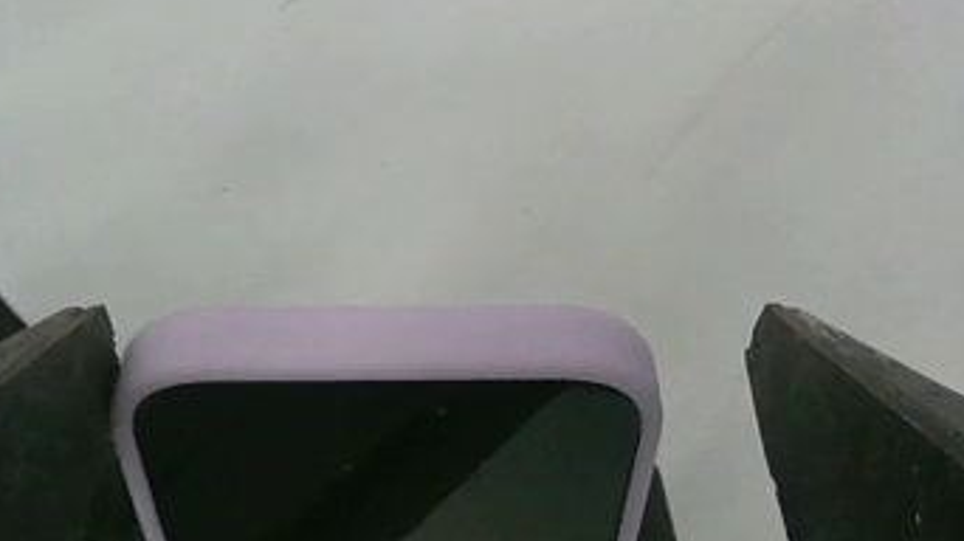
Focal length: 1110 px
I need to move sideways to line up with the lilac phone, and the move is 0.6 cm left.
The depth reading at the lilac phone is 15.6 cm.
